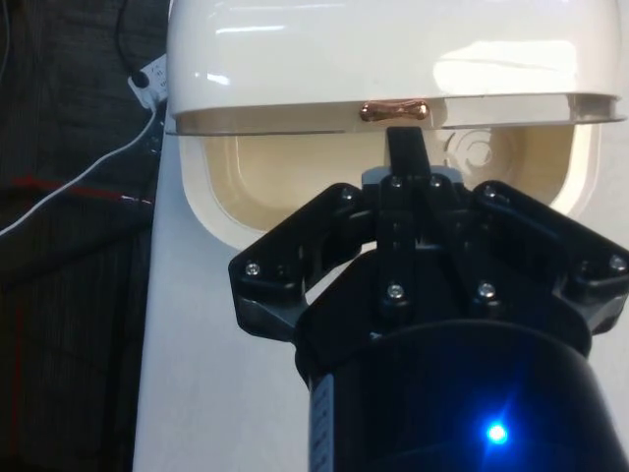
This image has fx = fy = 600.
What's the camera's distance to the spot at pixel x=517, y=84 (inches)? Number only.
14.3
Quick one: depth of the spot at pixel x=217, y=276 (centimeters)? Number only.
68.8
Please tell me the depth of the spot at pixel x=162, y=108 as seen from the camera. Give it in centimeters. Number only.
143.3
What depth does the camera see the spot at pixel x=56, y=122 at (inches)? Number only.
58.3
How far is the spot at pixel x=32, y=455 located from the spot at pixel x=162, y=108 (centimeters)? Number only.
102.6
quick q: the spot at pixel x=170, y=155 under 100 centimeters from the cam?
Yes.
